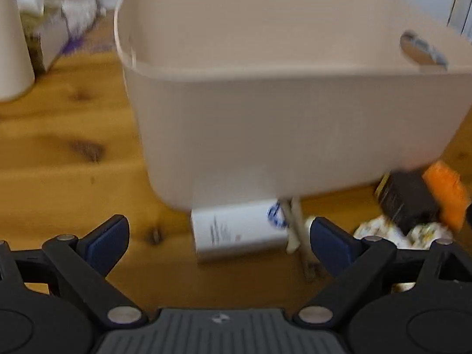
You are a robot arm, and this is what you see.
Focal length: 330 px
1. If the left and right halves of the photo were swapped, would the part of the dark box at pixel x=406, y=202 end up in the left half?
yes
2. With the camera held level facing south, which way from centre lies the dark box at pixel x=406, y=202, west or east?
west
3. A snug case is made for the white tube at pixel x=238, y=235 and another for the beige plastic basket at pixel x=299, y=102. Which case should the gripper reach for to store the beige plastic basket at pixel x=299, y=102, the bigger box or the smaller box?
the bigger box
